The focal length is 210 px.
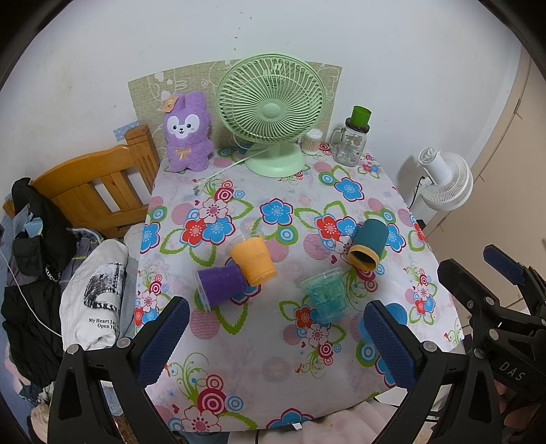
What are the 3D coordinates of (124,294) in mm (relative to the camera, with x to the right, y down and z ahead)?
(-429, 162, 470)

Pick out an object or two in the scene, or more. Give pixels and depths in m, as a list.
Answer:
- white fan (447, 178): 0.617 m
- turquoise cup (328, 295): 0.318 m
- green desk fan (273, 113): 0.346 m
- orange cup (254, 260): 0.349 m
- cotton-swab jar (312, 142): 0.577 m
- purple cup (220, 283): 0.319 m

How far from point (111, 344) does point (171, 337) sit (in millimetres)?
502

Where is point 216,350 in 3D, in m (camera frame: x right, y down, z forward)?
(-0.101, 0.192, 0.312)

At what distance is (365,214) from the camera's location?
49.3 cm

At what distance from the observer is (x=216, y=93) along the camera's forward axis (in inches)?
12.73

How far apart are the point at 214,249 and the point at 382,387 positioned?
0.435m

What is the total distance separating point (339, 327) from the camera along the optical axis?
0.345 meters

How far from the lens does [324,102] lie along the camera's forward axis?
348mm

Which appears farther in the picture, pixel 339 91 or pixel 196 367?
pixel 339 91

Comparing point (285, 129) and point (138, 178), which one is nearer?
point (285, 129)

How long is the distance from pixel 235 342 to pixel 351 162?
56.9 centimetres

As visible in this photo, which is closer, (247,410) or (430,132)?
(247,410)

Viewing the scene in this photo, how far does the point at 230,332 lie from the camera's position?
332 millimetres

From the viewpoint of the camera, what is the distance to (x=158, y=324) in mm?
78

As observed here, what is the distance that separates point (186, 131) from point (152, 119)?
146 mm

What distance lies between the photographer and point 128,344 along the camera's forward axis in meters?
0.061

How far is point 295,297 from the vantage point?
37.4 centimetres
